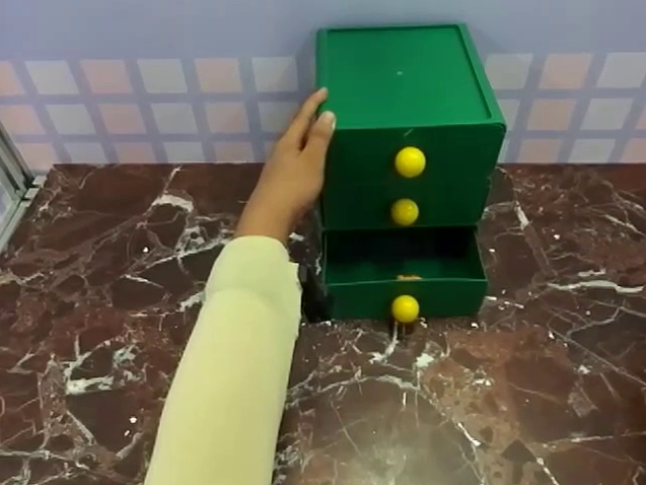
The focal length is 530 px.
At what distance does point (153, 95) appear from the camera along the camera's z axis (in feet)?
2.474

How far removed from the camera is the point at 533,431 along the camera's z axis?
54.6cm

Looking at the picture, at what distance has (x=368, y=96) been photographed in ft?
1.866

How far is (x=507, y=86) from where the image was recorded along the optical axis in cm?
72.3

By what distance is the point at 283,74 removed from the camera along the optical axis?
2.370 feet

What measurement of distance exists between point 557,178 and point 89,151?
2.347 feet

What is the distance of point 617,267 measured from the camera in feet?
2.221

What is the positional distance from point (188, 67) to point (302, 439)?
0.498m

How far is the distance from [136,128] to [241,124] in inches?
6.17

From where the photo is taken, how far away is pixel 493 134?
53.2 cm

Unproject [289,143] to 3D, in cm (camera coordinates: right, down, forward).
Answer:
(-3.3, -9.6, 51.6)

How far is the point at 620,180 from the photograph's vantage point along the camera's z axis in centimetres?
78.0

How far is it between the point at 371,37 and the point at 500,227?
30.6 cm

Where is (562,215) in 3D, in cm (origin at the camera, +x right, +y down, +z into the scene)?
(33.3, -3.8, 73.5)

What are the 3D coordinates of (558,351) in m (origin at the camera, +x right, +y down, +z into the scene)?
(0.267, 0.123, 0.601)

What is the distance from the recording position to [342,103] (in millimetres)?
565
